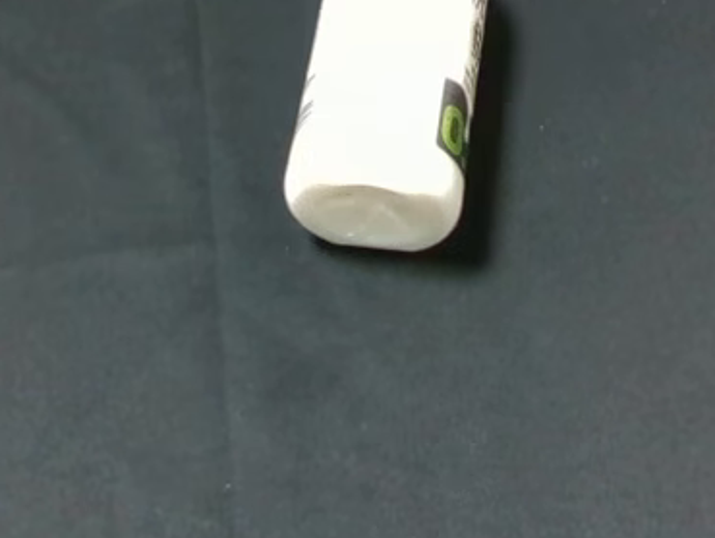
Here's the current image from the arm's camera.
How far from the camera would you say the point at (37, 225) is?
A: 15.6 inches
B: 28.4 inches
A
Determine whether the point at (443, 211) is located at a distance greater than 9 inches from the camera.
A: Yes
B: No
A
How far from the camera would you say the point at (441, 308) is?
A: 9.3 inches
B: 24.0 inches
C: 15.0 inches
C
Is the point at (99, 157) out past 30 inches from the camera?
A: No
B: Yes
A
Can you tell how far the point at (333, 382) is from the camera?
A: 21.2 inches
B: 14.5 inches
B
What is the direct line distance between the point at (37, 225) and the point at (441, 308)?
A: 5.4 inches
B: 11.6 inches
A
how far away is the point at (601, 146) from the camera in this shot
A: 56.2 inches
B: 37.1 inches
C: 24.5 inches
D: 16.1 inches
D
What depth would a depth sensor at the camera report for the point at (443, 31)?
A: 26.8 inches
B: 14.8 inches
B
